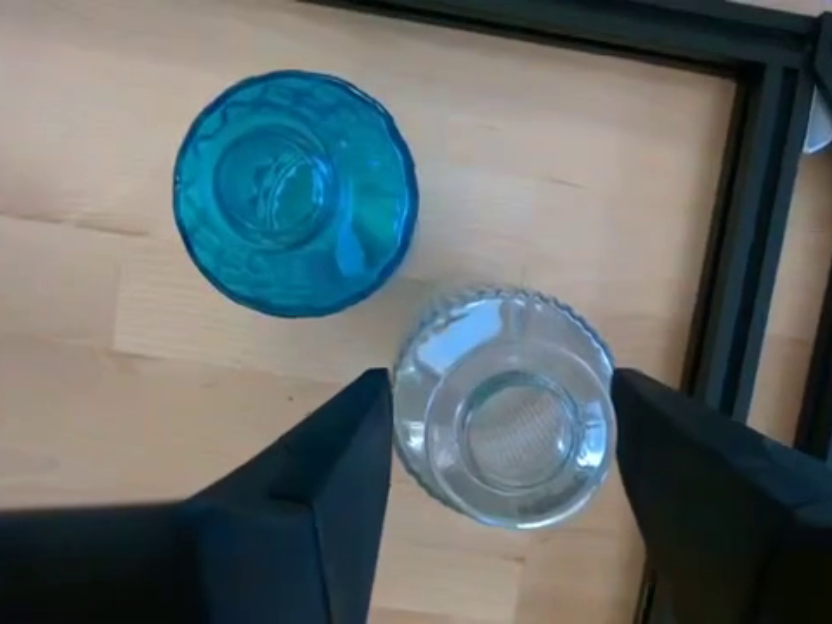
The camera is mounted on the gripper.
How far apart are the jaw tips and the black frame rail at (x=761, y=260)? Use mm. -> 163 millimetres
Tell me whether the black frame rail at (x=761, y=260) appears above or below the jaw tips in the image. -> Above
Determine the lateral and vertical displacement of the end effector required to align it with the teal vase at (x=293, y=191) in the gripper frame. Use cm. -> Left: 4.8 centimetres, then up: 3.4 centimetres
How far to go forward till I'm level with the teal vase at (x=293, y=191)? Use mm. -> 42 millimetres
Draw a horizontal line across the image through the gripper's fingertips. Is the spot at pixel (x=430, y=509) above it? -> No
